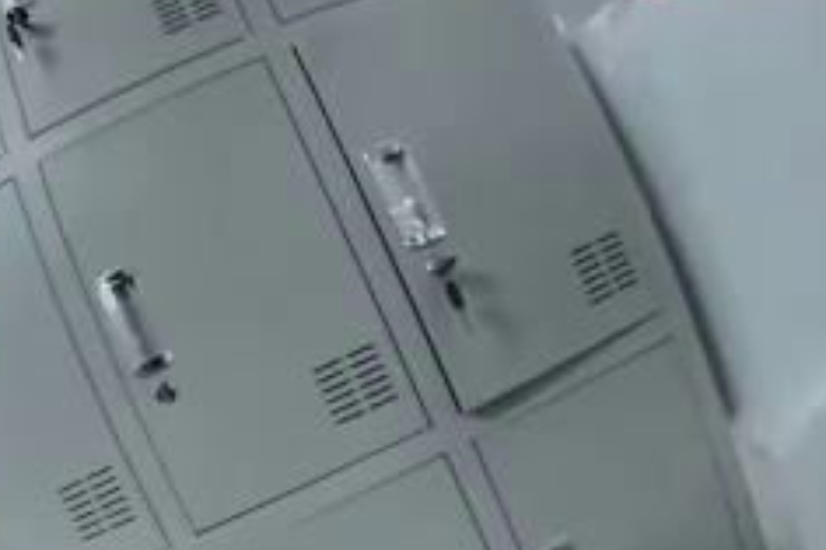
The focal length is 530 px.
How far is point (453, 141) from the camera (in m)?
0.52
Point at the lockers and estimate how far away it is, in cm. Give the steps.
Location: (295, 299)
Edges: (146, 335), (349, 240)
Apparent size = √((349 - 146)² + (335 - 240)²) = 224 px
Physical size ≈ 22.1 cm
Depth = focal length · physical size / apparent size = 530 · 22.1 / 224 = 52.3 cm
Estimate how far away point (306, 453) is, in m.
0.51
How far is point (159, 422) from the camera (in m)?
0.49
